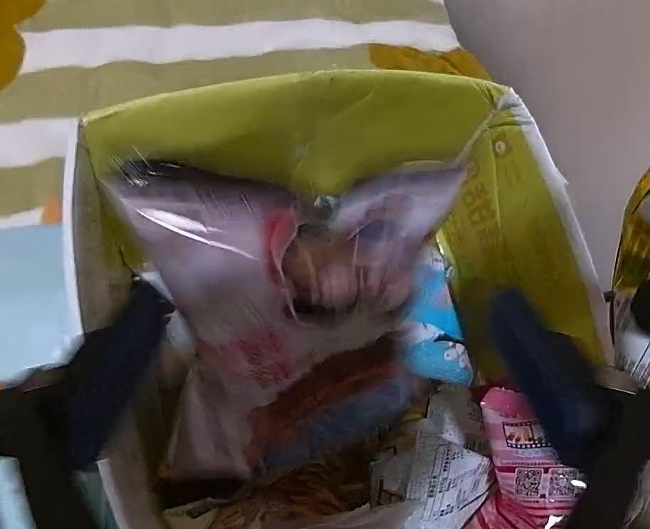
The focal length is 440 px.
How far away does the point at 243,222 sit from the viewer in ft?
0.471

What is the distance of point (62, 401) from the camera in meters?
0.070

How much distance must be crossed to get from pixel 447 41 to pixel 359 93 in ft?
1.824

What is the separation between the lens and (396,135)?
258 mm

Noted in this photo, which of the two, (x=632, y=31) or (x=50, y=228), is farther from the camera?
(x=632, y=31)

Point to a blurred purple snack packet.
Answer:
(288,276)

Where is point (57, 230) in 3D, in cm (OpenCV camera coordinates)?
(-18.6, -1.5, 26.5)

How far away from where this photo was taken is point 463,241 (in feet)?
1.012

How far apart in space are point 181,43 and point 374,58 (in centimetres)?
28.0

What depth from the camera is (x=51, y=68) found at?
0.438 meters

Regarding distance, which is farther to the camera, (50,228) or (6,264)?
(50,228)

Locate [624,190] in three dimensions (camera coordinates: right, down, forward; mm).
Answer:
(532, -104, 640)

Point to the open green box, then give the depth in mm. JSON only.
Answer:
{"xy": [302, 105], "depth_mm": 208}

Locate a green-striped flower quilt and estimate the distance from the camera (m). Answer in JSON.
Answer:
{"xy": [160, 19], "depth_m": 0.510}

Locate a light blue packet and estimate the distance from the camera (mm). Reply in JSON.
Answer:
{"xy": [438, 340], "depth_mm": 223}

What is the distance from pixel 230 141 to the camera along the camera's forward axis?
0.202 meters

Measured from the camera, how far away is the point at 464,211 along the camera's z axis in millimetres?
299

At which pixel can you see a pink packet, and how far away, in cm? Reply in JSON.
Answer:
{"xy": [516, 490], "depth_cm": 17.5}

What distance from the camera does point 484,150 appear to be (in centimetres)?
26.9

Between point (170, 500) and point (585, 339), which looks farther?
point (585, 339)

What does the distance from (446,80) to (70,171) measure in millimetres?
200

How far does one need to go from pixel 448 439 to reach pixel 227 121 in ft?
0.588
